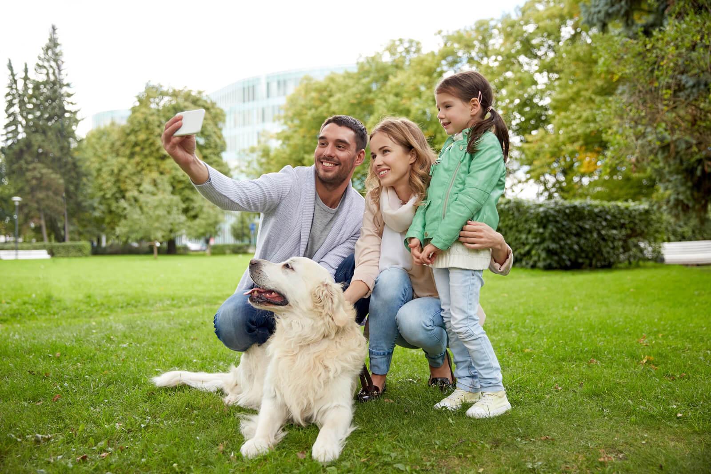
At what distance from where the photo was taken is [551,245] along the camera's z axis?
13.5m

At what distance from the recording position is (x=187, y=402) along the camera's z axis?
332cm

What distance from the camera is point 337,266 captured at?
3.78 m

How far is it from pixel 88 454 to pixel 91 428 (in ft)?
1.20

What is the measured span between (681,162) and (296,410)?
10.6 metres

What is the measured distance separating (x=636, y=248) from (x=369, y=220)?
1380cm

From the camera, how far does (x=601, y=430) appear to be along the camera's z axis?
9.29 feet

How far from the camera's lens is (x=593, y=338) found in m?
5.32

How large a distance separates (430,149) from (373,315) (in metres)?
1.23

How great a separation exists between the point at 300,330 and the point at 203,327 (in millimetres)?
3933

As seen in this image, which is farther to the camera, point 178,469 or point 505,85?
point 505,85

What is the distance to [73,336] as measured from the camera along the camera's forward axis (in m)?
5.59

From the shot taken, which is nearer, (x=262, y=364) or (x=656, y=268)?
(x=262, y=364)

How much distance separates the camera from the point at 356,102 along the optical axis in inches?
880

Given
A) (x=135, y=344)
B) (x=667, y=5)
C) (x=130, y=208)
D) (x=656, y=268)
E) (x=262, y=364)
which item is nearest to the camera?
(x=262, y=364)

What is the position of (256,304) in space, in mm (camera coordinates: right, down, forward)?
(-576, 394, 2961)

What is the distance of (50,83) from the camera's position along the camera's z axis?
39844 millimetres

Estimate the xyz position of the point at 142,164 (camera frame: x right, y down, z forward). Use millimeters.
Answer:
(-14390, -4932, 34562)

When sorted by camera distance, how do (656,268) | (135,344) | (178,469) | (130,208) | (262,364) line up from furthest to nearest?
(130,208)
(656,268)
(135,344)
(262,364)
(178,469)

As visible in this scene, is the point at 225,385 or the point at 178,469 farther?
the point at 225,385

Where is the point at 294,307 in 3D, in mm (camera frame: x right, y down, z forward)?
(-355, 408, 2971)

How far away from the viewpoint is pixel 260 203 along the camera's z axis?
354cm

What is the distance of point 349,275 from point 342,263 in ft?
0.34
